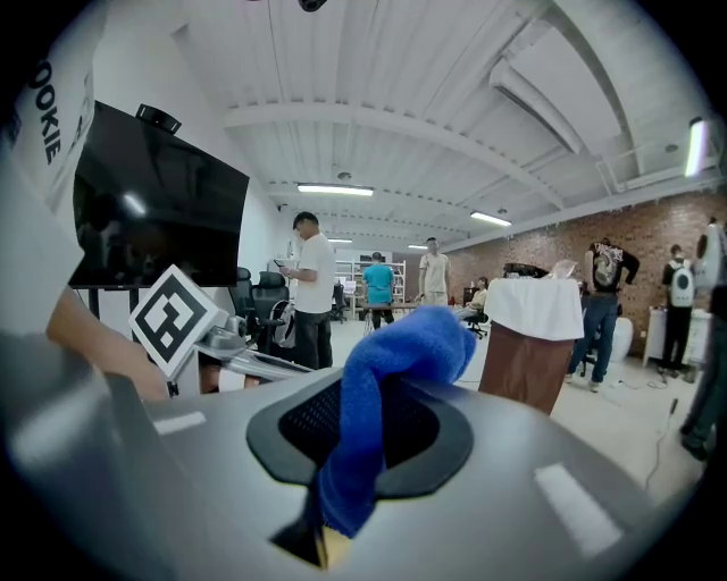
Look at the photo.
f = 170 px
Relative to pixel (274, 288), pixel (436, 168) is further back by 2.0 feet.
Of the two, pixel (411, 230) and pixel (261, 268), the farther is pixel (411, 230).
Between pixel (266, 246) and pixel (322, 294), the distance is 7.9 feet.
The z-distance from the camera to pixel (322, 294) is 4.8 feet.
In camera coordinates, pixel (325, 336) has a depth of 5.2 feet.
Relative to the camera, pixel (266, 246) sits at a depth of 10.1 feet.
